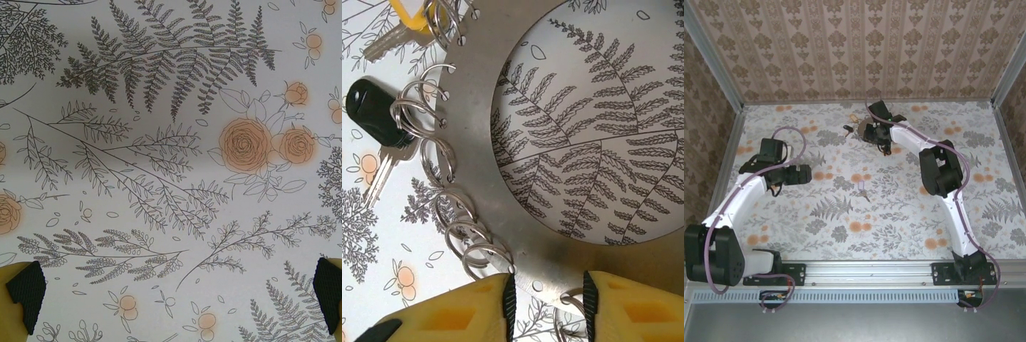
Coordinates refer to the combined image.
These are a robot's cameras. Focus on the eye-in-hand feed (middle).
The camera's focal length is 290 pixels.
How far ahead of the fingertips, along the gripper's axis, is the black key at pixel (x=371, y=111)? (Unit: mm) No need to be exact. Answer in JSON. -> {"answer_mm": 67}
Does the black key at pixel (x=371, y=111) appear on the right-hand side relative to the gripper? Answer in JSON. -> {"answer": false}
Relative to the claw's center line in the wrist camera, how far up or down is the black key at pixel (x=371, y=111)? (Unit: mm) No need to be exact. Answer in JSON. Count up as positive. -> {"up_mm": 42}
